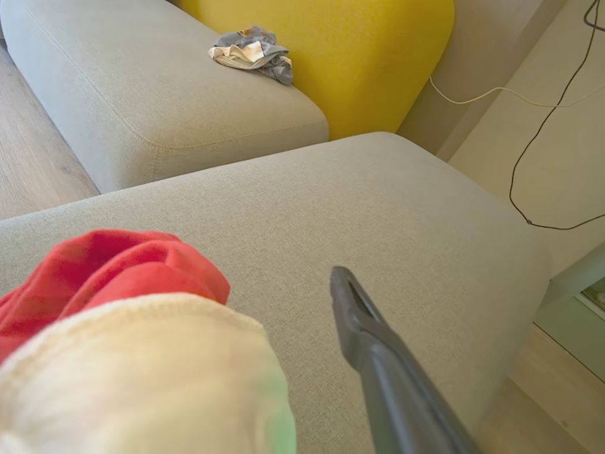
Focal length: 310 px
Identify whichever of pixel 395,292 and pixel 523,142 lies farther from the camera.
pixel 523,142
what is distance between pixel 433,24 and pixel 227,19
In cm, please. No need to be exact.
64
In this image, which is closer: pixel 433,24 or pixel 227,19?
pixel 433,24
